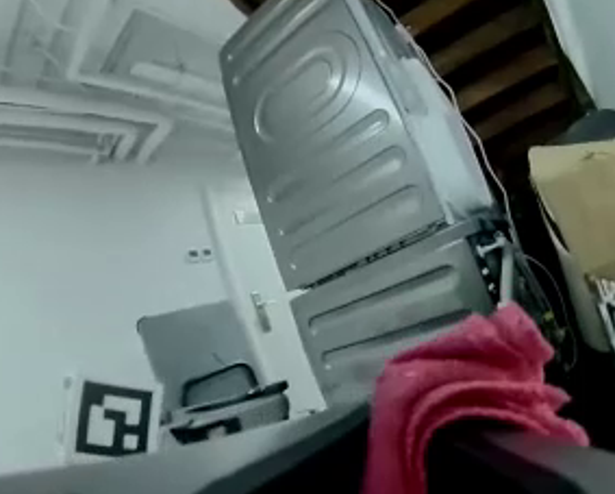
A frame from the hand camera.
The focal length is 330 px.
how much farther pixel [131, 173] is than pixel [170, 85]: 39 cm
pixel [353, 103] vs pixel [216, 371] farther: pixel [216, 371]
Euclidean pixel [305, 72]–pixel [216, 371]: 172 cm
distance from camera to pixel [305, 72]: 78 cm
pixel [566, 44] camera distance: 133 cm
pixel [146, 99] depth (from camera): 198 cm
